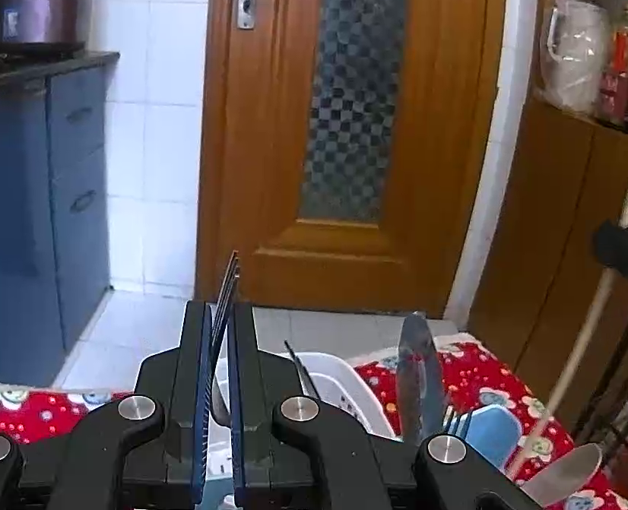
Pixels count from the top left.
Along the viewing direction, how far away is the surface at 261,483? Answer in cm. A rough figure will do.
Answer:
7 centimetres
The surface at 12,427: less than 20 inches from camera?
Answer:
yes
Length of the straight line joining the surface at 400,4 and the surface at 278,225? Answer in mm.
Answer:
749 millimetres
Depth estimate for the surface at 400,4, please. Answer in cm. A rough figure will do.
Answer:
118 centimetres
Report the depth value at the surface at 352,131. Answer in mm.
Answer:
1327 millimetres
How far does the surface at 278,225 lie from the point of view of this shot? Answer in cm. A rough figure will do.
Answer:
142 centimetres
